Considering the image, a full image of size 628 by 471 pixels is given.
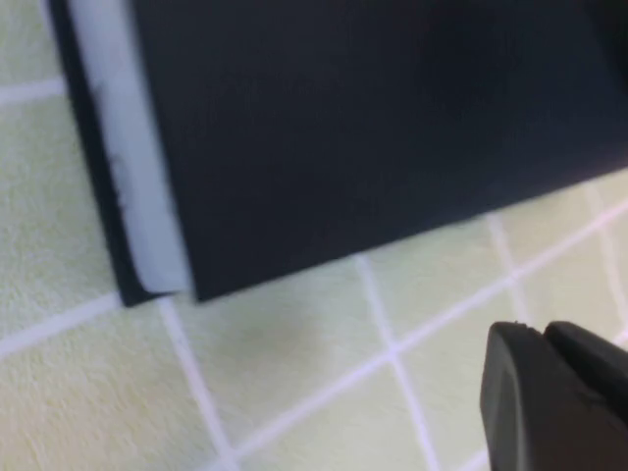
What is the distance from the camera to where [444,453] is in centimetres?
15.0

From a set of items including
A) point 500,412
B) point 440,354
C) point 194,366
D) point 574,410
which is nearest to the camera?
point 574,410

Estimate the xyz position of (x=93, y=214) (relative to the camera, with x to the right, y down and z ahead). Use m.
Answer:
(-0.043, -0.006, 0.119)

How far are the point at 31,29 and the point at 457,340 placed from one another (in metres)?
0.121

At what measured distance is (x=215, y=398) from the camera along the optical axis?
12.5 centimetres

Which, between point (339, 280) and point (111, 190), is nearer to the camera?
point (111, 190)

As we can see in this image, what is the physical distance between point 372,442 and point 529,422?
0.223 ft

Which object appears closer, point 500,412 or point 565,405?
point 565,405

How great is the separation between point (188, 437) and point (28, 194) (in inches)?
2.23

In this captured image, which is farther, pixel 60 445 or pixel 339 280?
pixel 339 280

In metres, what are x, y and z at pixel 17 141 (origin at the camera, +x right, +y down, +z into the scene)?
(-0.055, -0.019, 0.113)

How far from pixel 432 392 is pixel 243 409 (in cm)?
5.1

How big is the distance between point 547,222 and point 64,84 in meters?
0.138

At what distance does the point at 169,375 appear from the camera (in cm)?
12.1

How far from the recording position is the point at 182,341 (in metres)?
0.123

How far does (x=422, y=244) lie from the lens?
153 mm

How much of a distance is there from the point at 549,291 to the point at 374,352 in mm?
67

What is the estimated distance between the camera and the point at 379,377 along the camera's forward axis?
0.142 m

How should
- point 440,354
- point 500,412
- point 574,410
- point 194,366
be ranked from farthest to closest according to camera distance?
point 440,354 > point 194,366 > point 500,412 > point 574,410

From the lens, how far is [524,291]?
0.564 feet

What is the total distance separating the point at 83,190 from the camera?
11.9cm

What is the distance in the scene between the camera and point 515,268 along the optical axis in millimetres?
171

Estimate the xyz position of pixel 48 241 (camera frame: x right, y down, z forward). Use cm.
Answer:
(-5.0, 0.0, 11.4)
